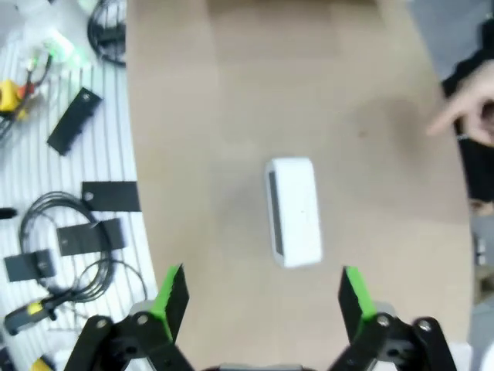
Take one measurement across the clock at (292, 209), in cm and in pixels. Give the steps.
True span ≈ 13.3 cm
Opposite edges: (287, 157), (299, 266)
Span in pixels = √((299 − 287)² + (266 − 157)²) = 110 px
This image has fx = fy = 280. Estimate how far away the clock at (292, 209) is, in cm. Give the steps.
Distance from the camera = focal length × true span / span in pixels = 280 × 13.3 / 110 = 33.9 cm
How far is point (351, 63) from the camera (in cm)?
43.6
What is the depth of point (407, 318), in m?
0.415
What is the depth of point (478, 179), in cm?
48.7
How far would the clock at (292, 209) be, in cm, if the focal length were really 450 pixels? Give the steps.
Distance from the camera = focal length × true span / span in pixels = 450 × 13.3 / 110 = 54.4 cm
